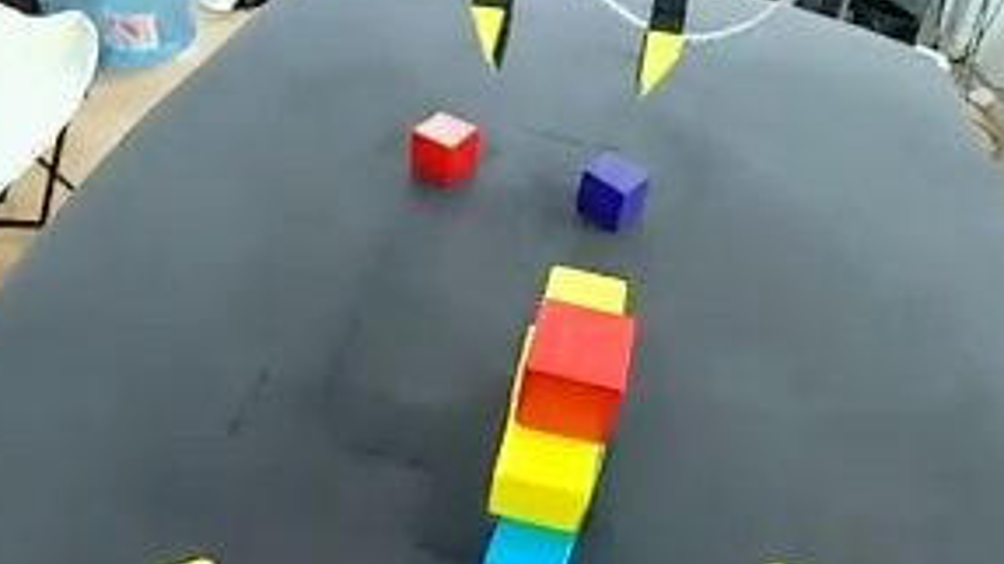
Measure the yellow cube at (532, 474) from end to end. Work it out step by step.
Real span ≈ 3.1 cm
Edges: (499, 465), (593, 492)
Span in pixels = √((593 - 499)² + (492 - 465)²) = 98 px
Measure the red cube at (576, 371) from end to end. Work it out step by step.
Real span ≈ 3.9 cm
Edges: (562, 431), (592, 309)
Span in pixels = √((592 - 562)² + (431 - 309)²) = 126 px
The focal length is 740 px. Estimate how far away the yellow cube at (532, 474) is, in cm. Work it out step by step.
Depth = focal length · real span / span in pixels = 740 · 3.1 / 98 = 23.4 cm
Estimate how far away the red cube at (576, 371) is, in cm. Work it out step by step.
Depth = focal length · real span / span in pixels = 740 · 3.9 / 126 = 22.9 cm
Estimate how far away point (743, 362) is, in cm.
37.9
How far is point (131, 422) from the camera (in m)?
0.32
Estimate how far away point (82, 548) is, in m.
0.27
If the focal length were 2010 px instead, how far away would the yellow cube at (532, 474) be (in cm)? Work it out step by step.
Depth = focal length · real span / span in pixels = 2010 · 3.1 / 98 = 63.6 cm
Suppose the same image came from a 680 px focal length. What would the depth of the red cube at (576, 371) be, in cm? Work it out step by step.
Depth = focal length · real span / span in pixels = 680 · 3.9 / 126 = 21.0 cm
